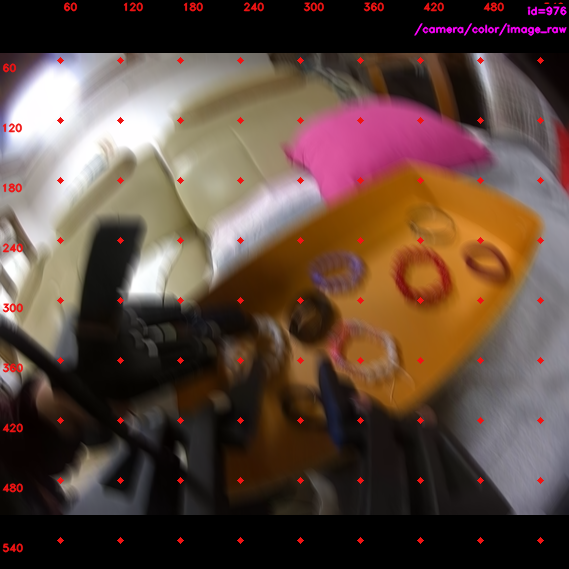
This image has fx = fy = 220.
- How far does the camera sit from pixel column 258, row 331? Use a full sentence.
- Pixel column 258, row 331 has a depth from the camera of 8.6 inches.
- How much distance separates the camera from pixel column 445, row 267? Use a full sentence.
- The distance between the lens and pixel column 445, row 267 is 6.4 inches.
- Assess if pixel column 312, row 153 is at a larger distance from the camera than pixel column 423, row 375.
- yes
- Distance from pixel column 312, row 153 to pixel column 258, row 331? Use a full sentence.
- Taking depth into account, pixel column 258, row 331 and pixel column 312, row 153 are 13.3 inches apart.
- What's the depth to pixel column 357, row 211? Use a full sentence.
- Seen from the camera, pixel column 357, row 211 lies at a depth of 9.2 inches.
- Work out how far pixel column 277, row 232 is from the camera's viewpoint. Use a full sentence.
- Relative to the camera, pixel column 277, row 232 sits at a depth of 13.8 inches.
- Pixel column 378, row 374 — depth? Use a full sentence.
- Pixel column 378, row 374 lies at roughly 5.7 inches from the camera.
